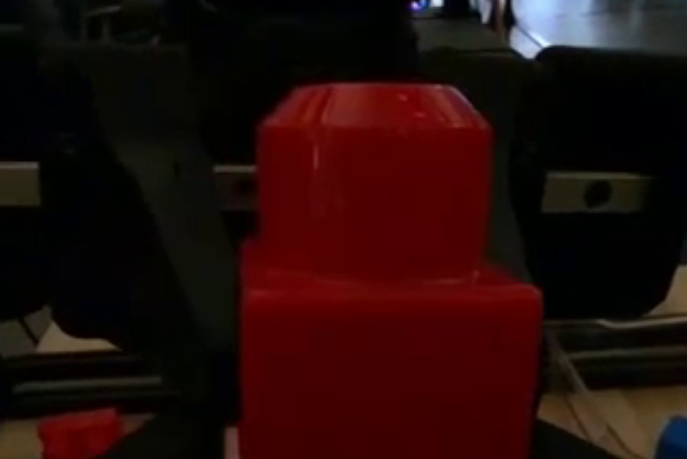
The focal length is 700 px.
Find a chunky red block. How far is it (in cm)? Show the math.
Location: (388, 341)
Edges: (243, 346), (538, 350)
Span in pixels = √((538 − 243)² + (350 − 346)²) = 295 px
Physical span ≈ 3.1 cm
Distance = focal length × physical span ÷ span in pixels = 700 × 3.1 ÷ 295 = 7.4 cm
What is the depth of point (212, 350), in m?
0.08
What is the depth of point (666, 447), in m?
0.47
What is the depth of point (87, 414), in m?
0.58
